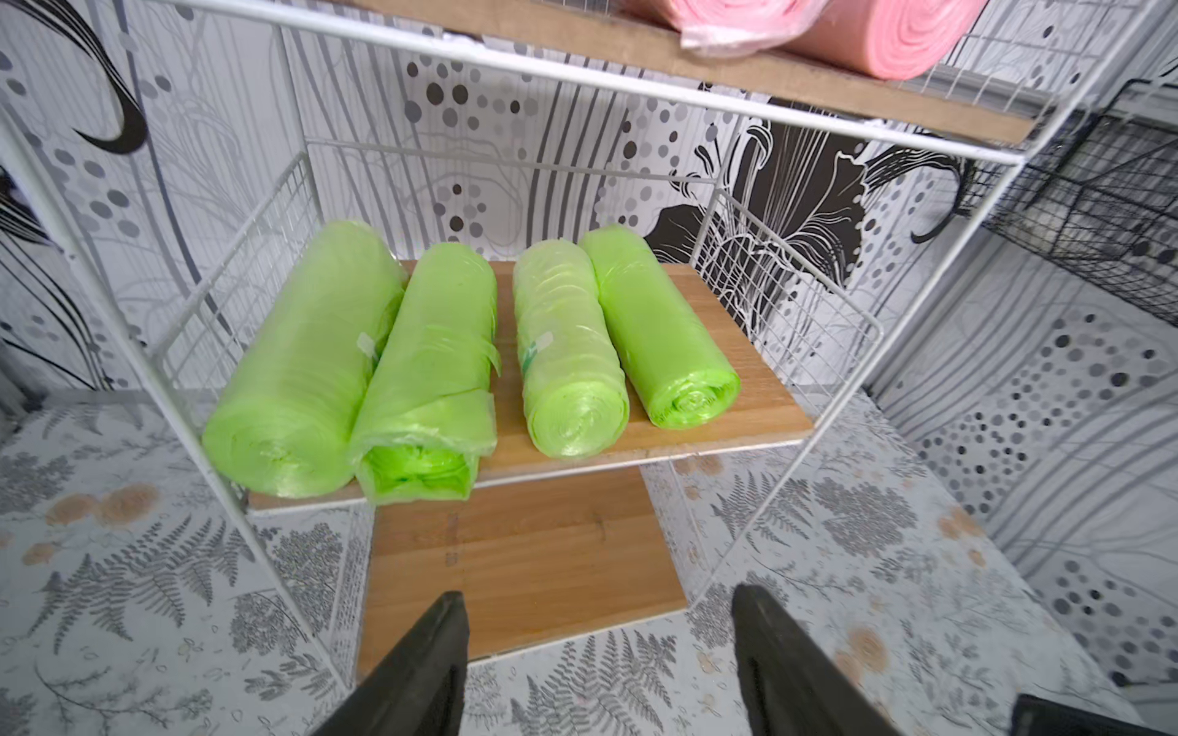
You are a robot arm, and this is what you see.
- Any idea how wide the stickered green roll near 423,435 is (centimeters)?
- Approx. 5.0cm
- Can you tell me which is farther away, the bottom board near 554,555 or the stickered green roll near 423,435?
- The bottom board
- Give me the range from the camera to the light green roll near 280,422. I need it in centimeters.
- Approx. 14.6cm
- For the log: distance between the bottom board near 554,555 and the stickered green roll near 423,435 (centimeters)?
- Approx. 30.5cm
